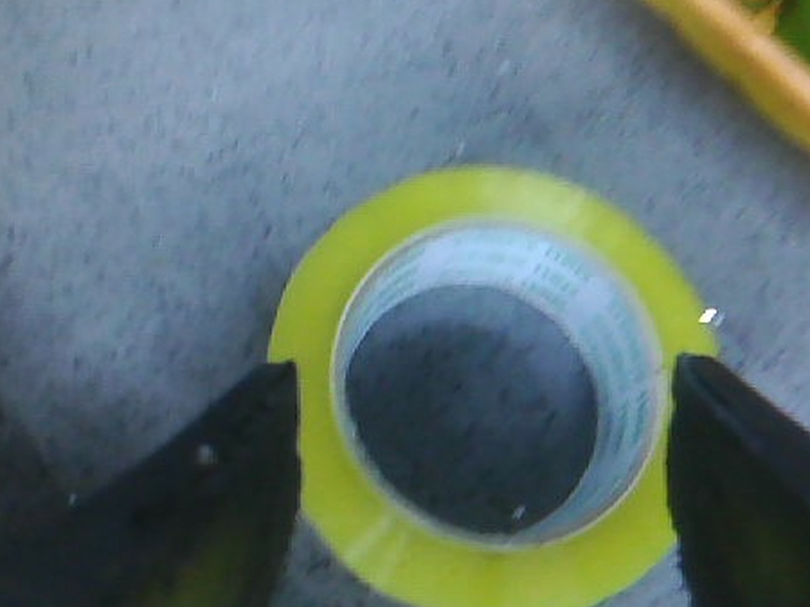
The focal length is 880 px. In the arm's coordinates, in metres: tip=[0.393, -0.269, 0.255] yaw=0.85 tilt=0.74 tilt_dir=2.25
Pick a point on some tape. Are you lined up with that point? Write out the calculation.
Tape: pixel (524, 235)
Spot straight below the gripper: (406, 500)
Error right in the picture ≈ 0.027 m
Error up in the picture ≈ 0.066 m
Picture right, in the arm's axes = (cos(yaw), sin(yaw)) = (cos(0.85), sin(0.85)) = (0.660, 0.751)
Picture up, in the arm's axes = (-sin(yaw), cos(yaw)) = (-0.751, 0.660)
Move = error right × picture right + error up × picture up = 0.027 × (0.660, 0.751) + 0.066 × (-0.751, 0.660) = (-0.032, 0.064) m
New position = tip + move = (0.393, -0.269) + (-0.032, 0.064) = (0.361, -0.205) m
Length of the move = √((-0.032)² + 0.064²) = 0.072 m
Lined up (within 0.02 m)? 0.072 ≥ 0.02, so no
